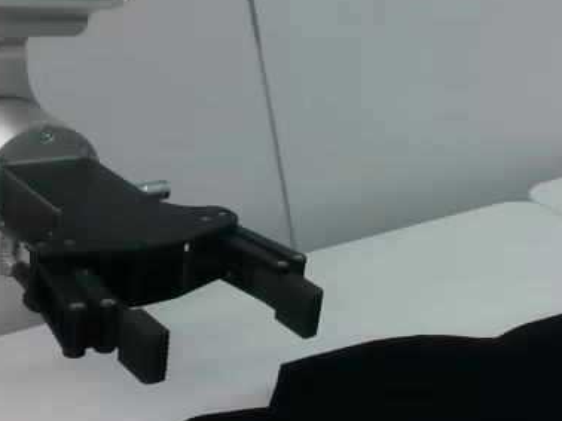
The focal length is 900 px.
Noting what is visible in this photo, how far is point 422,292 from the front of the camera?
700mm

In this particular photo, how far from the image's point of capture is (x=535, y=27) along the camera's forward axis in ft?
2.807

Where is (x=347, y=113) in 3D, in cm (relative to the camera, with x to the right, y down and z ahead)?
(6.2, -9.1, 84.3)

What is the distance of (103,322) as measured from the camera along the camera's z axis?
1.127 feet

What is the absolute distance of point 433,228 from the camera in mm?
818

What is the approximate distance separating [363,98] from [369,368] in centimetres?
32.1

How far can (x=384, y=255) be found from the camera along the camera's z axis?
0.783 m

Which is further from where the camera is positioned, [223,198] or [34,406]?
[223,198]

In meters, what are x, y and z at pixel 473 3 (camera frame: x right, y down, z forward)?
(0.178, -0.192, 0.833)

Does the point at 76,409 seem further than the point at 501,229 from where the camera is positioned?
No

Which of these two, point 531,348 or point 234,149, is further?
point 234,149

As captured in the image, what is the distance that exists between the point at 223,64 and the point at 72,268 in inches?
18.31

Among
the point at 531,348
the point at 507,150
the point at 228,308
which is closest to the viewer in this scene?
the point at 531,348

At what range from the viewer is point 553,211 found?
807 mm

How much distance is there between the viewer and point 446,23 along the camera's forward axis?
32.82 inches

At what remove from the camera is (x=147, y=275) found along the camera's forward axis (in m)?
0.373

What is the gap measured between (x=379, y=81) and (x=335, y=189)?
11.2 cm

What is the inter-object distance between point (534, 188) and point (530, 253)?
0.155 metres

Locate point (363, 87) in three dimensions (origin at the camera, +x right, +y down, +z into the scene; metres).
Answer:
(0.077, -0.115, 0.837)

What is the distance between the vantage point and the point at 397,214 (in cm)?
88.9

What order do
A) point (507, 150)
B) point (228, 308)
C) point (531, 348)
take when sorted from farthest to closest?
point (507, 150) > point (228, 308) > point (531, 348)

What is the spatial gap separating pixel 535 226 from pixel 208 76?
31.6 centimetres

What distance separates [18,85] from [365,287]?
1.172 feet
